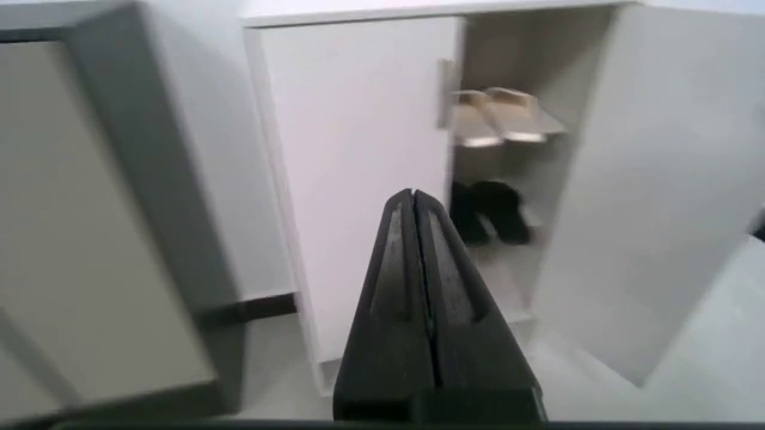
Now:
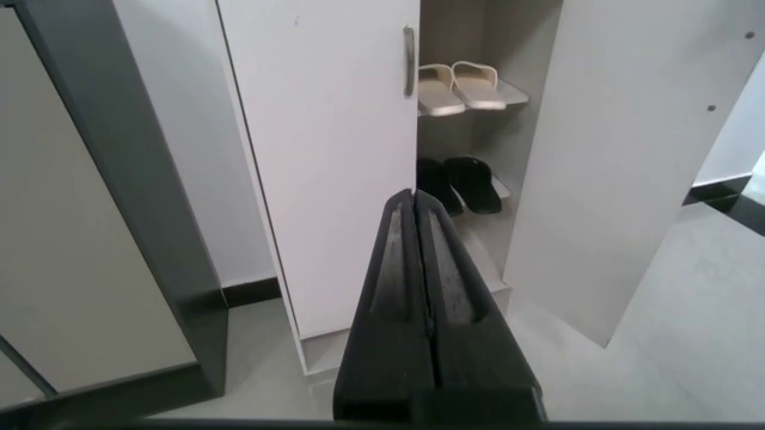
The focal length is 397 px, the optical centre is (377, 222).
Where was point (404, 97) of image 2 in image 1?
[436, 128]
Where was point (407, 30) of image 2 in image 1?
[443, 62]
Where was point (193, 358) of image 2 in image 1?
[209, 374]
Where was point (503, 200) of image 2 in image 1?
[534, 228]
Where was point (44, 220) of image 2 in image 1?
[72, 241]
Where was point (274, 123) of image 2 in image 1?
[302, 152]
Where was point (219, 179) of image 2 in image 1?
[243, 195]
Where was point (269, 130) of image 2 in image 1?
[297, 159]
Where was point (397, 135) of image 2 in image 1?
[428, 166]
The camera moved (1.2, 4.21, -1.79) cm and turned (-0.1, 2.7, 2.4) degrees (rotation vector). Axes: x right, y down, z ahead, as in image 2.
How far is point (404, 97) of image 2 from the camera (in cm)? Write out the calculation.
Same point in image 1: (436, 128)
Lens distortion: small
With the camera's turn undone = (436, 128) rotated by (0.1, -2.7, -2.4) degrees = (413, 126)
Disparity in y = 126 - 97 = 29 px
Pixels from centre = 126 - 222 = -96 px
Depth = (focal length × move down - pixels from centre × move ahead) / disparity = (397 × 4.21 - (-96) × (-1.79)) / 29 = (1671.37 - 171.84) / 29 = 1499.53 / 29 = 51.7 cm
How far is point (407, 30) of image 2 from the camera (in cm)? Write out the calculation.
Same point in image 1: (443, 62)
Lens distortion: small
With the camera's turn undone = (443, 62) rotated by (0.1, -2.7, -2.4) degrees = (417, 60)
Disparity in y = 60 - 30 = 30 px
Pixels from centre = 60 - 222 = -162 px
Depth = (focal length × move down - pixels from centre × move ahead) / disparity = (397 × 4.21 - (-162) × (-1.79)) / 30 = (1671.37 - 289.98) / 30 = 1381.39 / 30 = 46.0 cm
